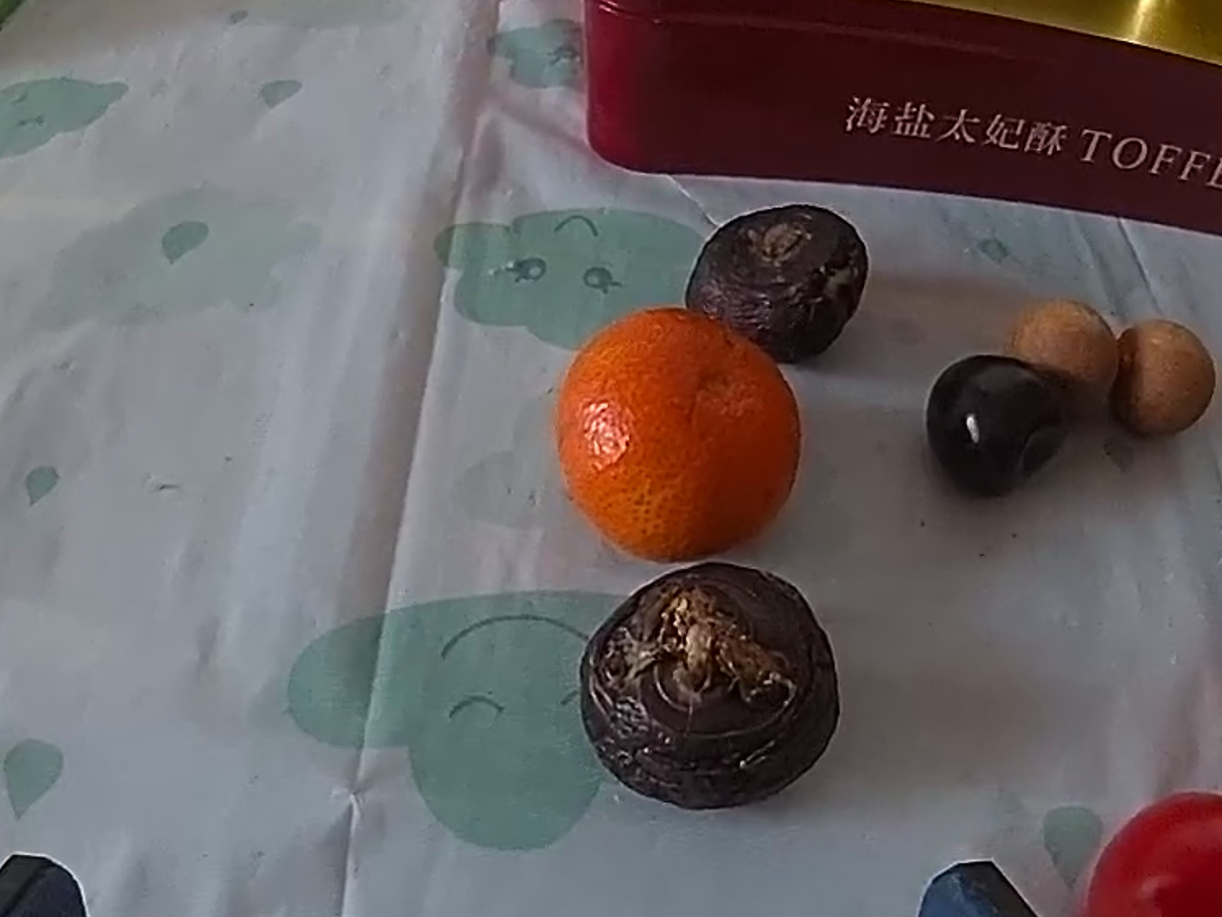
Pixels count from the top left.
Compared with the dark wrinkled fruit located at (708, 687), which side is the red cherry tomato located at (1180, 893) on in the image, left or right?
=> Right
Is the dark wrinkled fruit located at (708, 687) under 3.6 in across? Answer yes or no.
=> Yes
In this photo, which way must the dark wrinkled fruit located at (708, 687) travel vertically to reach the red cherry tomato located at (1180, 893): up or down?
=> Down
